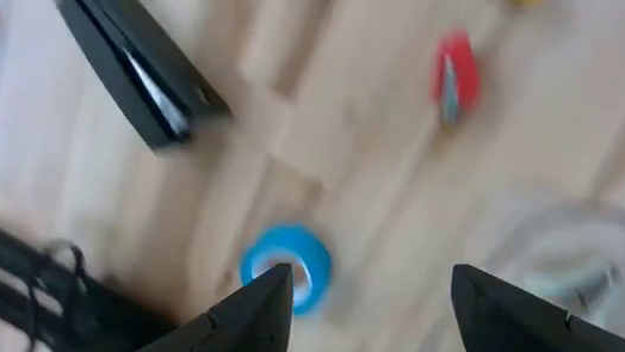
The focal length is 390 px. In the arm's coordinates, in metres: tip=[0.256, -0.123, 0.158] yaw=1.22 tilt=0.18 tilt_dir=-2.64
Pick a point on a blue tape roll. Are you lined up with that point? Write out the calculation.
Blue tape roll: pixel (289, 244)
Where the gripper would land: (382, 193)
Error right in the image ≈ -0.064 m
Error up in the image ≈ -0.035 m
Image right, in the arm's axes = (cos(yaw), sin(yaw)) = (cos(1.22), sin(1.22)) = (0.344, 0.939)
Image up, in the arm's axes = (-sin(yaw), cos(yaw)) = (-0.939, 0.344)
Move = error right * image right + error up * image up = -0.064 * (0.344, 0.939) + (-0.035) * (-0.939, 0.344) = (0.011, -0.072) m
New position = tip + move = (0.256, -0.123) + (0.011, -0.072) = (0.267, -0.195) m
Length of the move = sqrt(0.011^2 + (-0.072)^2) = 0.073 m
Lined up (within 0.02 m)? 0.073 >= 0.02, so no
